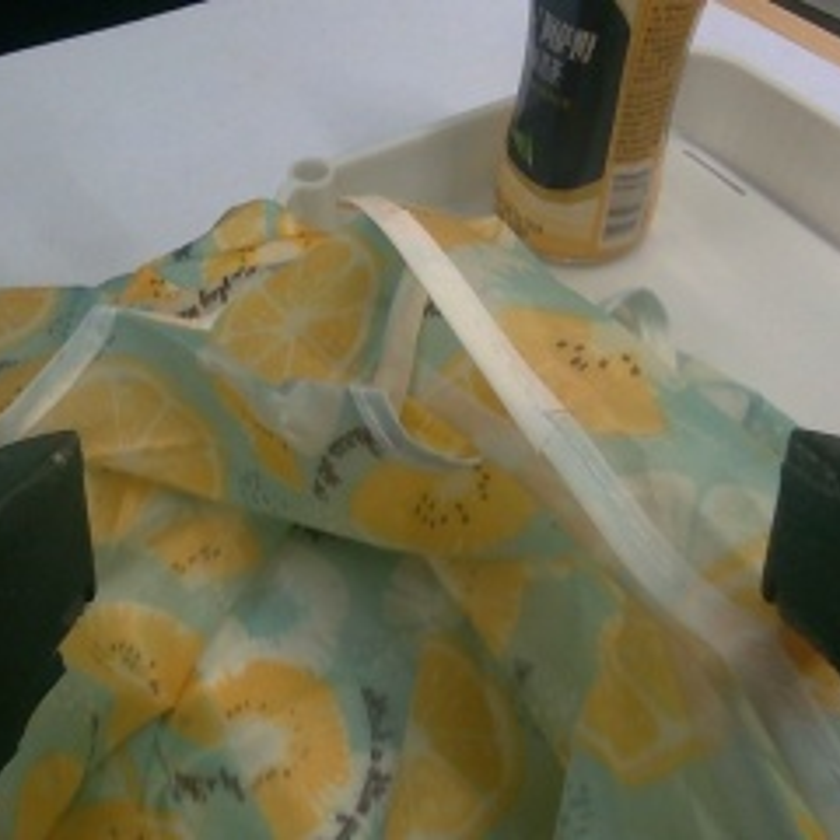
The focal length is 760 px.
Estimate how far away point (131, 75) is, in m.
0.38
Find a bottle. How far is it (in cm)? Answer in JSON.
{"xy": [607, 43], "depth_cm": 22.2}
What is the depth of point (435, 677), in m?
0.19
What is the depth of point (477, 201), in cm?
30.9
